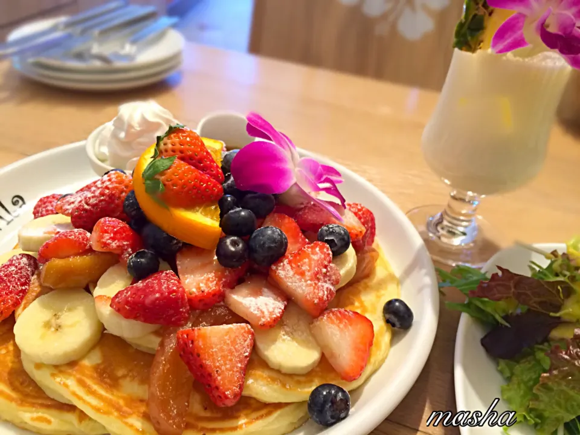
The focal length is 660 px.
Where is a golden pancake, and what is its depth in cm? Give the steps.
Location: (321, 373)
Edges: (139, 349), (398, 296)
Size in the image = √((398 - 139)² + (349 - 296)²) = 264 px
Actual size ≈ 12.2 cm
Depth = focal length × actual size / size in the image = 660 × 12.2 / 264 = 30.5 cm
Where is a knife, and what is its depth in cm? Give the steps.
Location: (87, 28)
Edges: (0, 59), (156, 9)
Size in the image = √((156 - 0)² + (59 - 9)²) = 164 px
Actual size ≈ 13.4 cm
Depth = focal length × actual size / size in the image = 660 × 13.4 / 164 = 53.9 cm
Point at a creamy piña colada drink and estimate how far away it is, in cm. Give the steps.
Location: (494, 119)
Edges: (448, 182), (542, 52)
Size in the image = √((542 - 448)² + (182 - 52)²) = 160 px
Actual size ≈ 9.0 cm
Depth = focal length × actual size / size in the image = 660 × 9.0 / 160 = 37.1 cm
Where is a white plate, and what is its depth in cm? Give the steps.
Location: (141, 61)
Edges: (6, 40), (179, 54)
Size in the image = √((179 - 6)² + (54 - 40)²) = 174 px
Actual size ≈ 14.7 cm
Depth = focal length × actual size / size in the image = 660 × 14.7 / 174 = 55.8 cm
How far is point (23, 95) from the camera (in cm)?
52.0
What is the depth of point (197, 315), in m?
0.304
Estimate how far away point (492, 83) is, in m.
0.361
